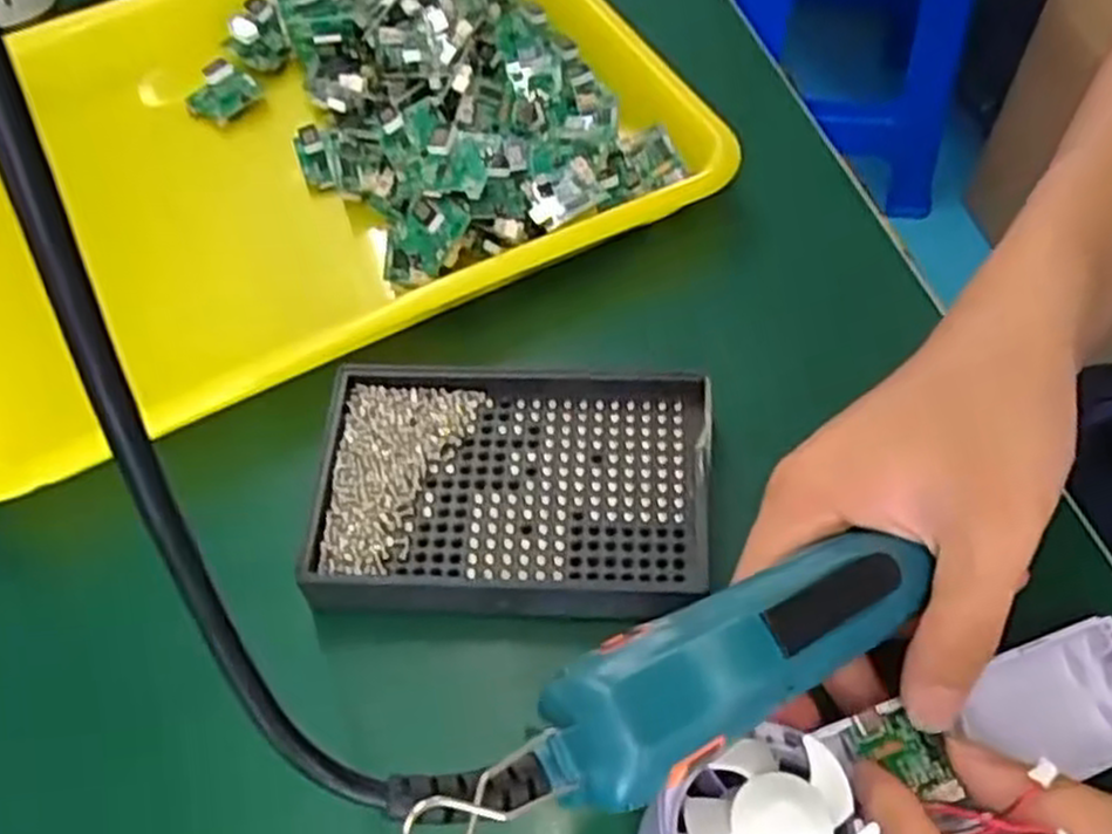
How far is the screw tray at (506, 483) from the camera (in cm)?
32.4
